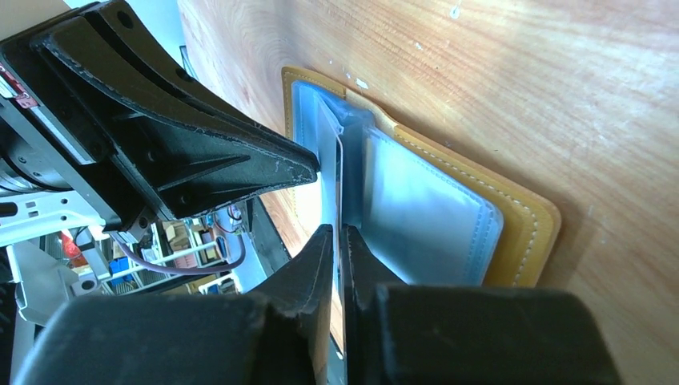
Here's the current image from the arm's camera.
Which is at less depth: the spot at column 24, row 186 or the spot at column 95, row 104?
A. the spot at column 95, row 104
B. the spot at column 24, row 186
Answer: A
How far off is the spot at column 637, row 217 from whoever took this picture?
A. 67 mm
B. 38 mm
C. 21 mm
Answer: A
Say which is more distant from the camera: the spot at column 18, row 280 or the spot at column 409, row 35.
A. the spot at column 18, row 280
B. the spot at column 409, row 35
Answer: A
